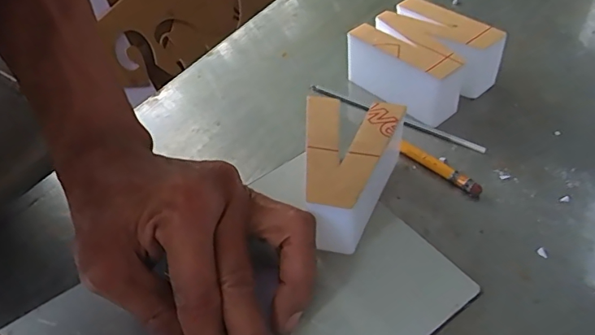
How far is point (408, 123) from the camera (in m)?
0.335
